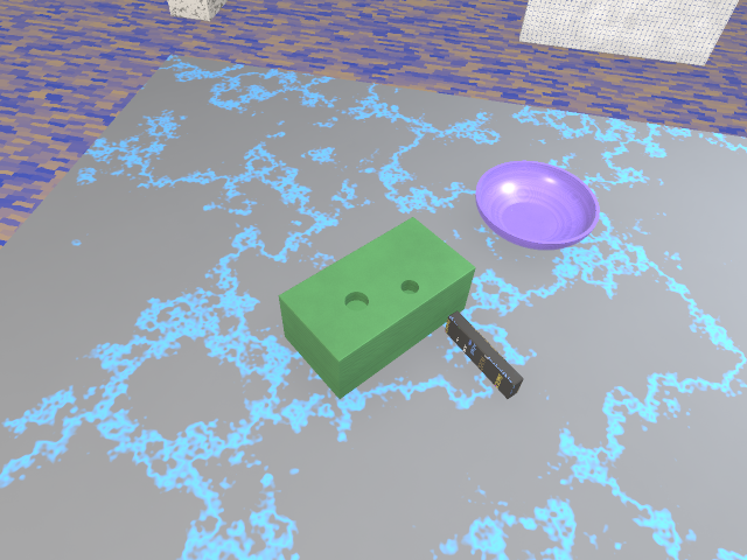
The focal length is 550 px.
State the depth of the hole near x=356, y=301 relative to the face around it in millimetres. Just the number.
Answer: 10
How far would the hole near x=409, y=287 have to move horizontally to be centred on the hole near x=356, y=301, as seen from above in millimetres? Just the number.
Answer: 38
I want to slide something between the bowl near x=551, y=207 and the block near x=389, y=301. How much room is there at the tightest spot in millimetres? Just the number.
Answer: 63
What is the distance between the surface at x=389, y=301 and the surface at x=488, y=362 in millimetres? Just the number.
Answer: 81
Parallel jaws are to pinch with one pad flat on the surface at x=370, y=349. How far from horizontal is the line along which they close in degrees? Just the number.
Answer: 0
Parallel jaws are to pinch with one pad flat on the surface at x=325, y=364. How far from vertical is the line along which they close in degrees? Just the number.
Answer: 90
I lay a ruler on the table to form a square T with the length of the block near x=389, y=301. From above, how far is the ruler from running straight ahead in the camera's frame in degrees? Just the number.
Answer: 40
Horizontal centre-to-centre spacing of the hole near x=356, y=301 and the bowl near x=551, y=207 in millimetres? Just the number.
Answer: 201
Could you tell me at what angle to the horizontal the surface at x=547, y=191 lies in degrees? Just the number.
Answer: 33
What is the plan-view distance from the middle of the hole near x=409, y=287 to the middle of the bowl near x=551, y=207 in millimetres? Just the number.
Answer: 166
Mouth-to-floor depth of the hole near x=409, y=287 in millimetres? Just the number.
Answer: 11
